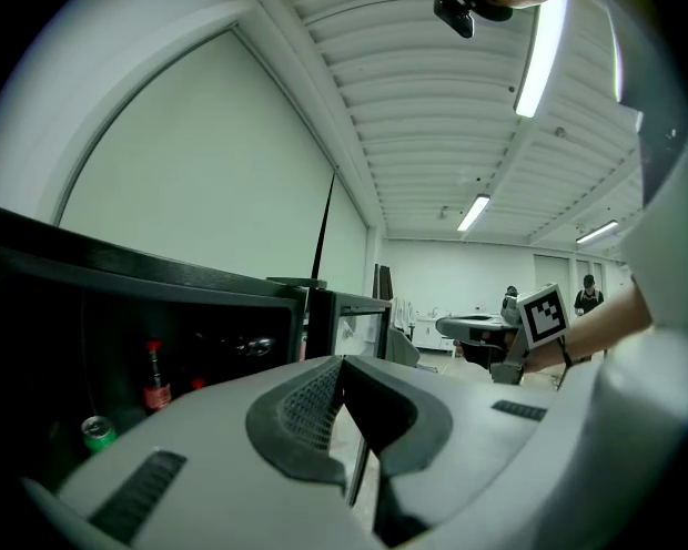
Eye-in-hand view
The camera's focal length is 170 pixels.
**Question:** What margin of depth does point (388, 255) have over point (346, 126) in centimetres?
**Answer:** 264 cm

**Question:** What margin of depth does point (438, 297) have over point (398, 152) in centimetres?
**Answer:** 171 cm

**Question:** What margin of depth does point (485, 273) have over point (322, 275) in centimetres?
**Answer:** 150 cm

**Question:** How far is point (420, 244) from where the picture was taken in centimetres?
**Answer:** 393 cm

**Question:** how far is it point (485, 273) to point (420, 244)
Give it in centimetres.
**Answer:** 173 cm

